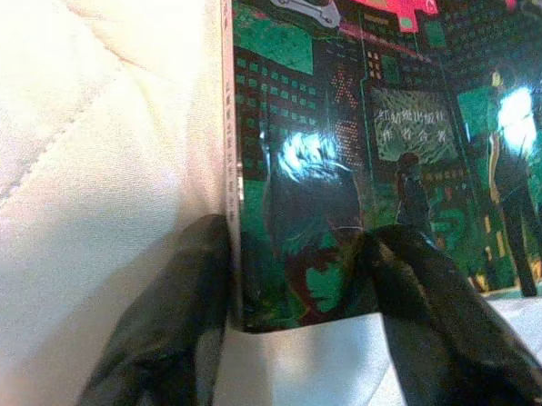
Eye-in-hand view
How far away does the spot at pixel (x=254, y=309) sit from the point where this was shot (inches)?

3.5in.

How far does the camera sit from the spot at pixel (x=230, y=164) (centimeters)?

9.4cm.

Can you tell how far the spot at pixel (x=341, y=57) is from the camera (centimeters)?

10.9cm.

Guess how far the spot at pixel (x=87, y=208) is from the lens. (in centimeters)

8.6cm.

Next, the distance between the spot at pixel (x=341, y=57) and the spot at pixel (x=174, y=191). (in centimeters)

6.2cm.

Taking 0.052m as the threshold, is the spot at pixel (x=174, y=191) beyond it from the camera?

Yes.

